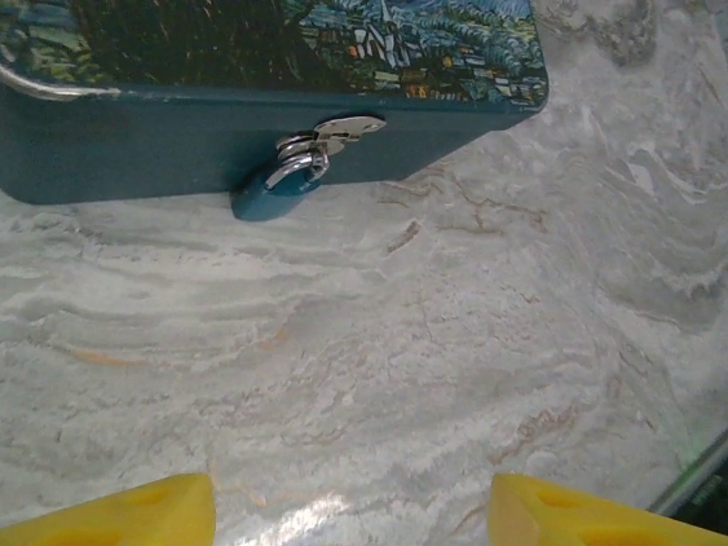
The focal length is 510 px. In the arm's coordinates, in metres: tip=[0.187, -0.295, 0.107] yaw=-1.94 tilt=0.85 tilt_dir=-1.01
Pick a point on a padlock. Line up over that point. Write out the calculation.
Padlock: pixel (276, 192)
Where the gripper would land: (195, 464)
Gap right in the picture ≈ 0.013 m
Gap up in the picture ≈ 0.090 m
Picture right, in the arm's axes = (cos(yaw), sin(yaw)) = (cos(-1.94), sin(-1.94)) = (-0.361, -0.933)
Picture up, in the arm's axes = (-sin(yaw), cos(yaw)) = (0.933, -0.361)
Move = gap right * picture right + gap up * picture up = 0.013 * (-0.361, -0.933) + 0.090 * (0.933, -0.361) = (0.079, -0.045) m
Target = tip + move = (0.187, -0.295) + (0.079, -0.045) = (0.266, -0.340) m
Distance to move = sqrt(0.079^2 + (-0.045)^2) = 0.091 m
Lined up before moving (within 0.02 m)? 0.091 >= 0.02, so no
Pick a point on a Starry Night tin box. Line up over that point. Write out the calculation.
Starry Night tin box: pixel (157, 136)
Where the gripper would land: (195, 464)
Gap right in the picture ≈ -0.032 m
Gap up in the picture ≈ 0.082 m
Picture right, in the arm's axes = (cos(yaw), sin(yaw)) = (cos(-1.94), sin(-1.94)) = (-0.361, -0.933)
Picture up, in the arm's axes = (-sin(yaw), cos(yaw)) = (0.933, -0.361)
Move = gap right * picture right + gap up * picture up = -0.032 * (-0.361, -0.933) + 0.082 * (0.933, -0.361) = (0.088, 0.000) m
Target = tip + move = (0.187, -0.295) + (0.088, 0.000) = (0.275, -0.295) m
Distance to move = sqrt(0.088^2 + 0.000^2) = 0.088 m
Lined up before moving (within 0.02 m)? 0.088 >= 0.02, so no
